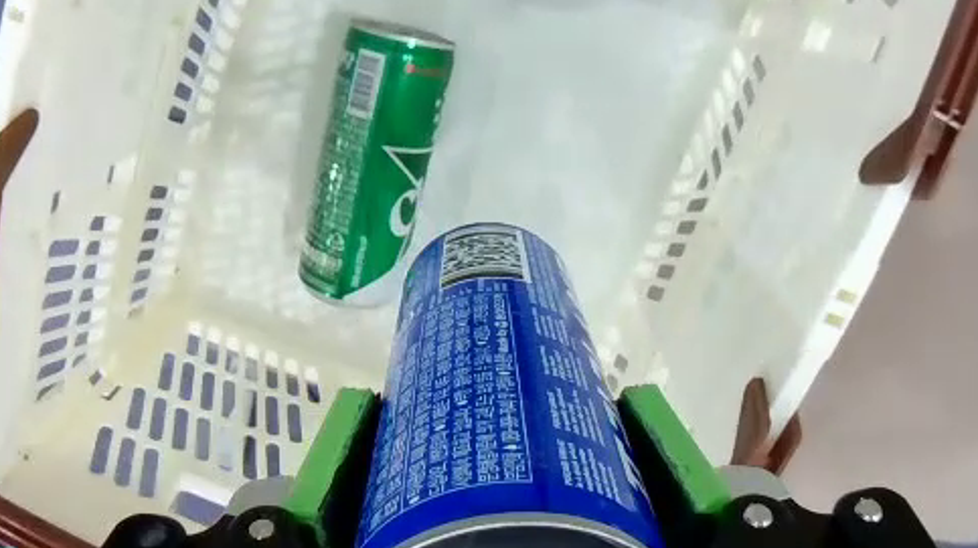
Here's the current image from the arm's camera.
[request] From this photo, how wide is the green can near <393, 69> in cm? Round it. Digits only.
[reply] 5
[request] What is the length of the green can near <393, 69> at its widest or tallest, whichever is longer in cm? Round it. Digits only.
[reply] 13
